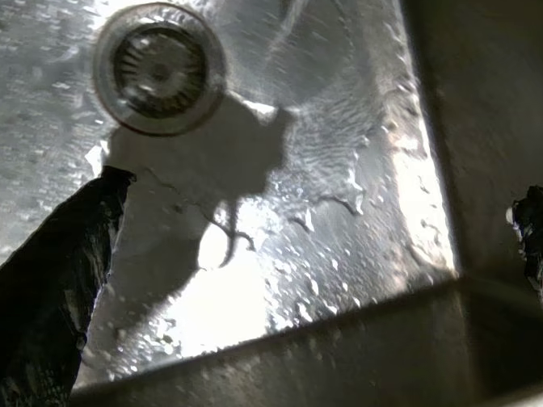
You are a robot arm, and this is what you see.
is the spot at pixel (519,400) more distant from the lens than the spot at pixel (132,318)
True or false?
false
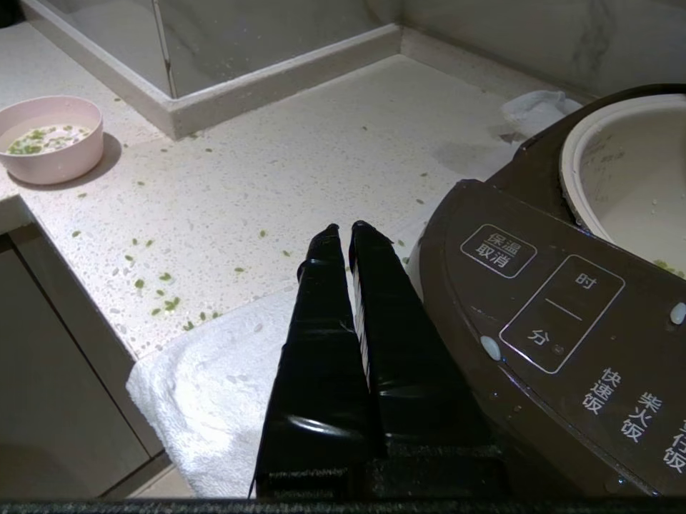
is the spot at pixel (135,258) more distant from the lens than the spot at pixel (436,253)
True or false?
true
